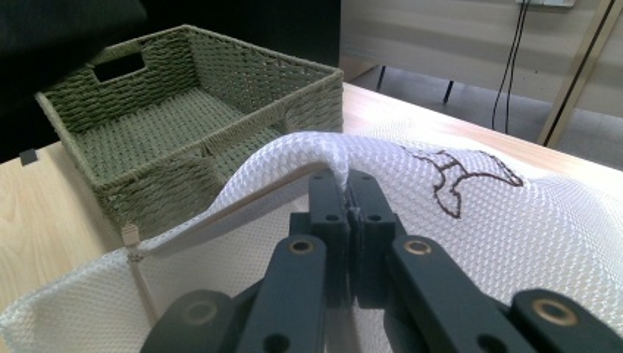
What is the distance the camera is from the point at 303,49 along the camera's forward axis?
1206 millimetres

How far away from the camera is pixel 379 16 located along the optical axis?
1.440 m

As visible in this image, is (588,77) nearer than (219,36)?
No

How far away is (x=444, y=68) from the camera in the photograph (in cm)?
139.1

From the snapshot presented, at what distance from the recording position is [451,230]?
0.169 m

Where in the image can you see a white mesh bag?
(516, 221)

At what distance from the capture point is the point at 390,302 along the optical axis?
0.074 m

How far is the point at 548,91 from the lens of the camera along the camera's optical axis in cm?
120.9

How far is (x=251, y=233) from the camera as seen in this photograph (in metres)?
0.159

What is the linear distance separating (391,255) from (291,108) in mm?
259

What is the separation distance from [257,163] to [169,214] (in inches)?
5.76

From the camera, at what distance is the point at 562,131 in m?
1.264

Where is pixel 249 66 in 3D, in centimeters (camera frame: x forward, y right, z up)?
(46.9, -9.1, 16.1)

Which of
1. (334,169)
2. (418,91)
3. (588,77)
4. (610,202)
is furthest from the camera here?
(418,91)

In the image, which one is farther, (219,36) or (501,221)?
(219,36)

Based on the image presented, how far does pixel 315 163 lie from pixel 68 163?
0.489m

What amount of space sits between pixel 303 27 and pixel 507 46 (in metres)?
0.773

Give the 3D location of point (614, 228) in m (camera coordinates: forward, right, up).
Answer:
(0.275, 0.264, -0.046)
